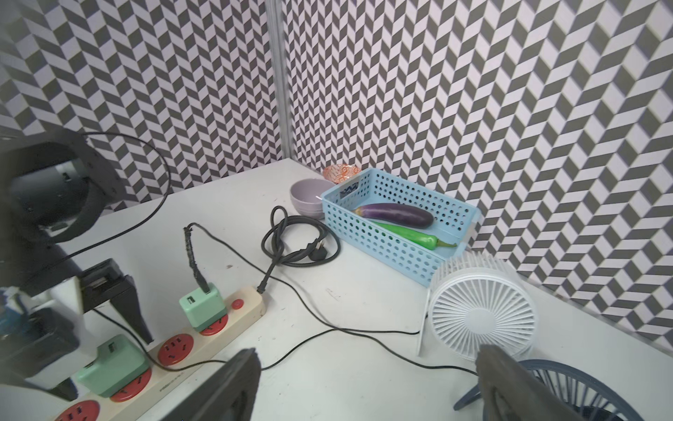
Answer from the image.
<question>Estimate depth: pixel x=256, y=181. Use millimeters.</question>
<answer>About 698 millimeters.</answer>
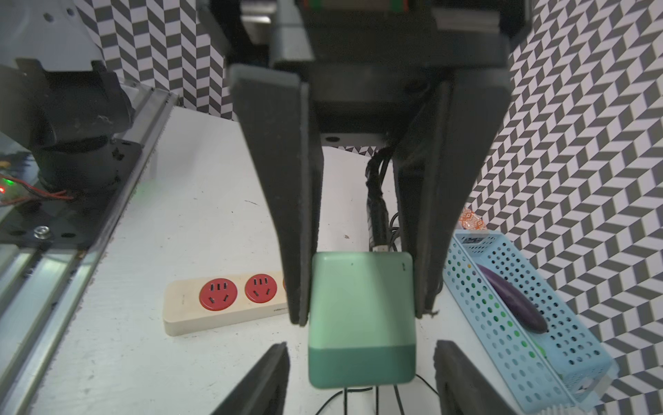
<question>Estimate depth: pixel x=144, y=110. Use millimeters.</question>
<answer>About 459 millimeters.</answer>
